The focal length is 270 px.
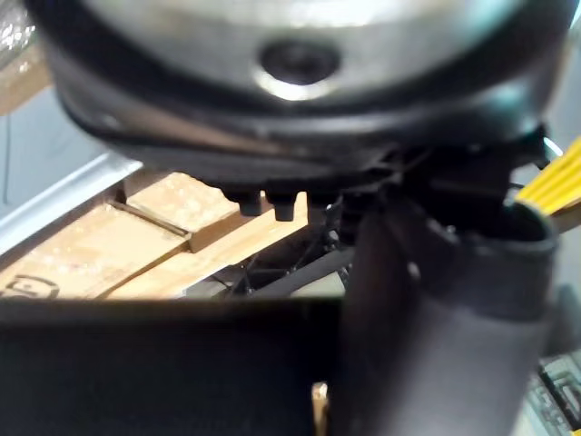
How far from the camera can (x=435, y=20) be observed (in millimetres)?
40

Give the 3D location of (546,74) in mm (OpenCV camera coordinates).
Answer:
(39, -26, 42)

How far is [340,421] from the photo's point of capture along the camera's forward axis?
0.062 meters

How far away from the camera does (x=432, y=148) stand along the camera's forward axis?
0.051 meters

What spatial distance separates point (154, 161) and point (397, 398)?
71 mm

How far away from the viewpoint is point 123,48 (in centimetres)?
4.5

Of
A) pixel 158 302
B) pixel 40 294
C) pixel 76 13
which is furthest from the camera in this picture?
pixel 40 294

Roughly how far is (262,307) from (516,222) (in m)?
0.054

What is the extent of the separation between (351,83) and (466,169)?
26 millimetres

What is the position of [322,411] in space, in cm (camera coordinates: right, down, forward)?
(0.5, 4.2, 6.5)

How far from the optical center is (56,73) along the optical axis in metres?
0.048

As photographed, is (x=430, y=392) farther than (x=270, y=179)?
No

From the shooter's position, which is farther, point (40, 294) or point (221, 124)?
point (40, 294)

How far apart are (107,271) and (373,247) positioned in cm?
49.7

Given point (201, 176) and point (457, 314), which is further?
point (201, 176)

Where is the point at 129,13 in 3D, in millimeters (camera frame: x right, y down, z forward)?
(-28, -36, 42)

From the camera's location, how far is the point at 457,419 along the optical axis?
50 millimetres

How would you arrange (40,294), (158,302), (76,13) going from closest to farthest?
(76,13) → (158,302) → (40,294)

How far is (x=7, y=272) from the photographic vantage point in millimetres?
355

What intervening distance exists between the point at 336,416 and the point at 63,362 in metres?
0.058

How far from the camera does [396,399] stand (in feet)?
0.166

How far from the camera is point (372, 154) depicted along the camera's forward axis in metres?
0.054

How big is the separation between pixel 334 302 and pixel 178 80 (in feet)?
0.192
